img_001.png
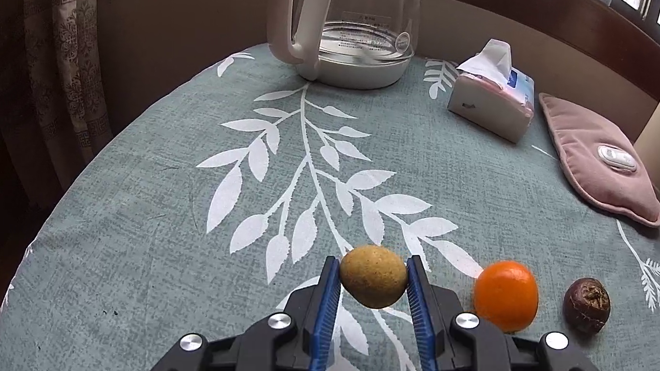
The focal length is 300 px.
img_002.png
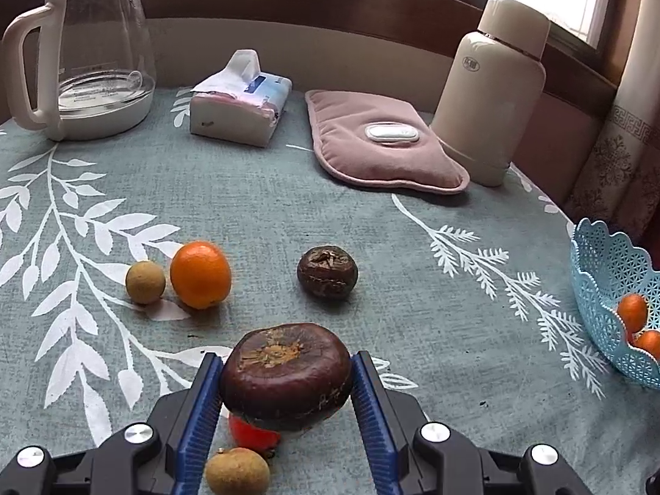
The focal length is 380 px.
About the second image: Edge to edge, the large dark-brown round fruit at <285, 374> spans 4.0 cm.
